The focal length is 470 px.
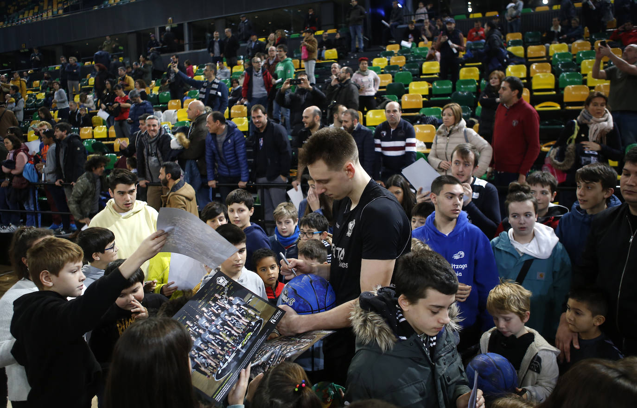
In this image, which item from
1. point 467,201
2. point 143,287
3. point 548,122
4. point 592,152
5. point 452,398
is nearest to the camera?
point 452,398

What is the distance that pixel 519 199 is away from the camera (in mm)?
3326

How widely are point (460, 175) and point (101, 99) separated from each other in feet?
42.4

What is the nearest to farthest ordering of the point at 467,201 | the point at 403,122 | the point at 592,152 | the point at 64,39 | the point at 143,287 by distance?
the point at 143,287
the point at 467,201
the point at 592,152
the point at 403,122
the point at 64,39

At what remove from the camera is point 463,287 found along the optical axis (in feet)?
9.23

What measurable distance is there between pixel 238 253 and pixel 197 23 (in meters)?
21.7

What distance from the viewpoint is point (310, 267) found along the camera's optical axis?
2.37 metres

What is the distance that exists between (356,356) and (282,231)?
2.80 meters

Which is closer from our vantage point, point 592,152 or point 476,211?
point 476,211

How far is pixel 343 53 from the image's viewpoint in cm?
1468

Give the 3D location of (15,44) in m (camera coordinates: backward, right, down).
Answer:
(-25.78, -16.73, -8.81)

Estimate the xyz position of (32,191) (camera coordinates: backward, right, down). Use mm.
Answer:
(-8570, -5246, -238)

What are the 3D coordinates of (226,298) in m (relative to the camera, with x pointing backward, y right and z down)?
(-1.88, -0.37, 0.38)

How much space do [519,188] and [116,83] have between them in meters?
14.2

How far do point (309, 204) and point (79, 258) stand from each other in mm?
2922

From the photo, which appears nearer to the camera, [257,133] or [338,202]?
[338,202]

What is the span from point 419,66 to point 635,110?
727cm

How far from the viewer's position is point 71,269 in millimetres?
2145

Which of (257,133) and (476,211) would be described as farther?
(257,133)

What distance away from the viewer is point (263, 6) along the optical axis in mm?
19797

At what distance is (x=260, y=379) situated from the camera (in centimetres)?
193

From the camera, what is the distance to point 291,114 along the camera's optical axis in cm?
818

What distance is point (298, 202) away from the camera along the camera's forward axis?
565 cm
